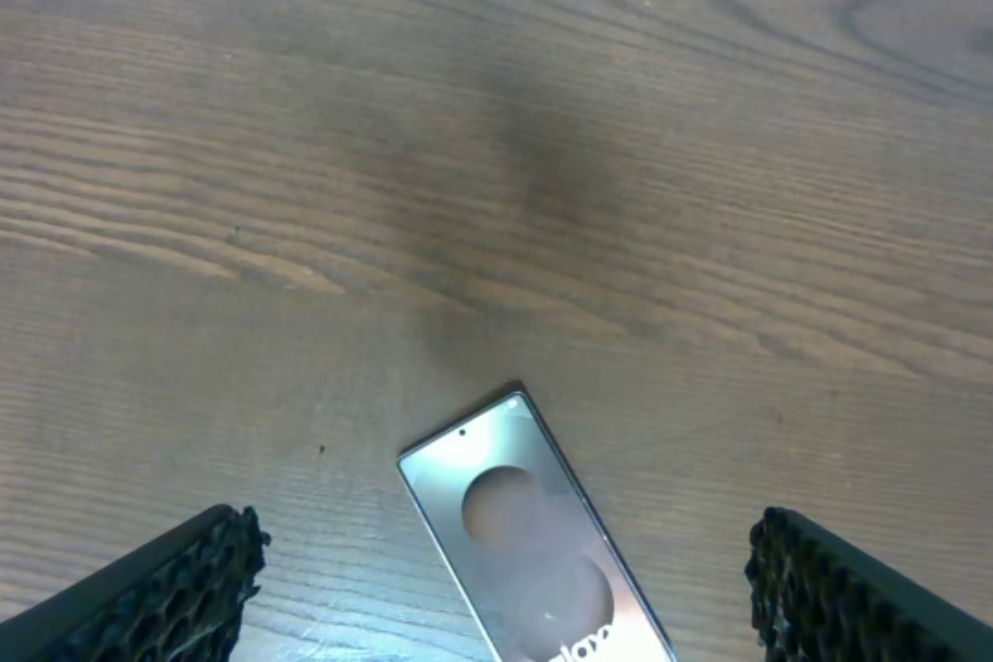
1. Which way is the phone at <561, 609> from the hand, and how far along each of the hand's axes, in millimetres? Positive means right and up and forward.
[29, -194, 144]
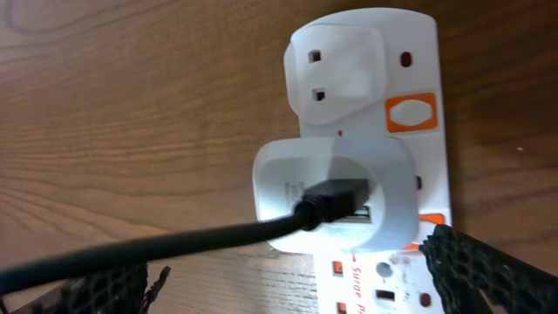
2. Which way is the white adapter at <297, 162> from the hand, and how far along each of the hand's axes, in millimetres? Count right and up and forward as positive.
[9, 21, 31]
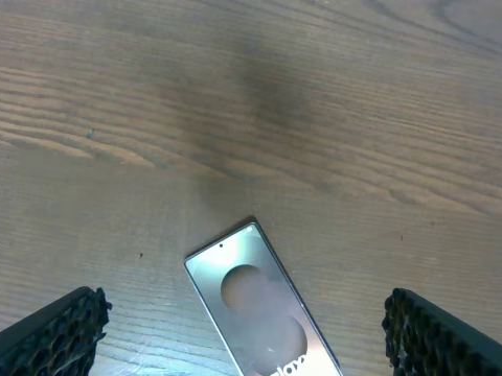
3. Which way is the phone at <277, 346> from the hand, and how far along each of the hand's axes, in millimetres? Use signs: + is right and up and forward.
[29, -194, 144]
